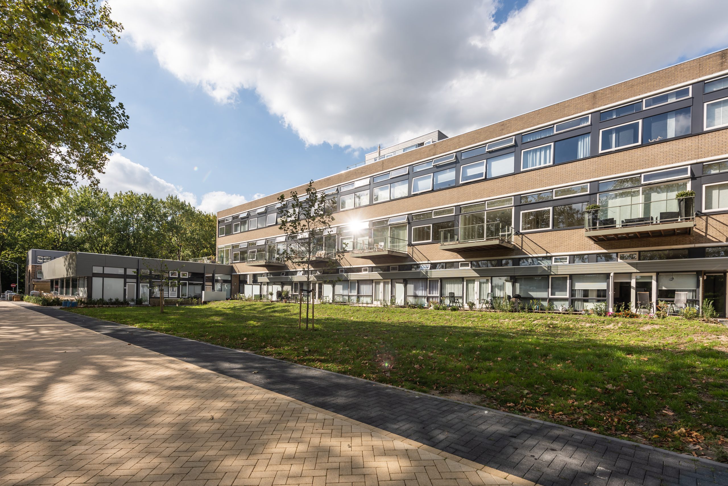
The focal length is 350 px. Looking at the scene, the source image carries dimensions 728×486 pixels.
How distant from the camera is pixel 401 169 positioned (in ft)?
91.2

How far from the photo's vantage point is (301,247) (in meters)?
20.3

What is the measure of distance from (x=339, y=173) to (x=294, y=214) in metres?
19.6

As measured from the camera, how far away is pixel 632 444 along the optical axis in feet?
14.4

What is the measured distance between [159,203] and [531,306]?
57903 mm

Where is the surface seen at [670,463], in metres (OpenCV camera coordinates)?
(3.50, 2.51, 3.96)

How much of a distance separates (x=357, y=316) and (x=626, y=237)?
13.9 m

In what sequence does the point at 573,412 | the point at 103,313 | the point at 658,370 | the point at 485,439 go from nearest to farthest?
1. the point at 485,439
2. the point at 573,412
3. the point at 658,370
4. the point at 103,313

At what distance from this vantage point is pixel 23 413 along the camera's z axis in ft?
17.6

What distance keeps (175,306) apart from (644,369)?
3204cm

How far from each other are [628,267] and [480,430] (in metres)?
16.1

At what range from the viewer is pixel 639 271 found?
53.5ft

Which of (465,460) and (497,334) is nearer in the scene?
(465,460)

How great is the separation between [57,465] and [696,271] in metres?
20.9

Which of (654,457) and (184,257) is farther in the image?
(184,257)

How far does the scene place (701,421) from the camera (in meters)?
4.94

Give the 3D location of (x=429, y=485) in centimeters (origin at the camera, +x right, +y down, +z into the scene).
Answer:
(66, 245, 350)

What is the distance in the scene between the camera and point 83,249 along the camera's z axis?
5444cm

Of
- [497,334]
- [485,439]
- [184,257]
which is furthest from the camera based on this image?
[184,257]

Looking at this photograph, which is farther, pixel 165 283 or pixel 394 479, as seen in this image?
pixel 165 283

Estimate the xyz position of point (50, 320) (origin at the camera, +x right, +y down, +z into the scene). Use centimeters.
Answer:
(-1750, 430, 1938)

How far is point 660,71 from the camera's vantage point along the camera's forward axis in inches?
645

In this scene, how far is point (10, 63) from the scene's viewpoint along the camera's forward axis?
10.7m
